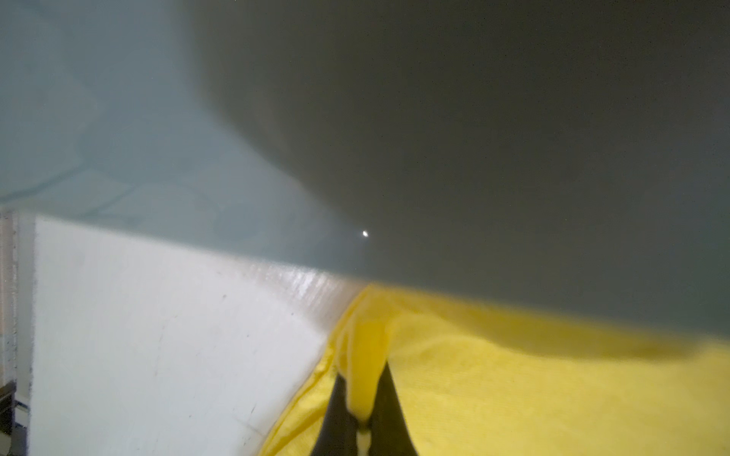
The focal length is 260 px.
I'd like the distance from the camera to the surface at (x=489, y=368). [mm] 89 mm
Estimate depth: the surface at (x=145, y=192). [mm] 82 mm
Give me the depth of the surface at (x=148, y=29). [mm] 62 mm
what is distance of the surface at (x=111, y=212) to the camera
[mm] 86 mm
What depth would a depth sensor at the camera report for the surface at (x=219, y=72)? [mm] 63 mm
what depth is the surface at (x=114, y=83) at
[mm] 69 mm
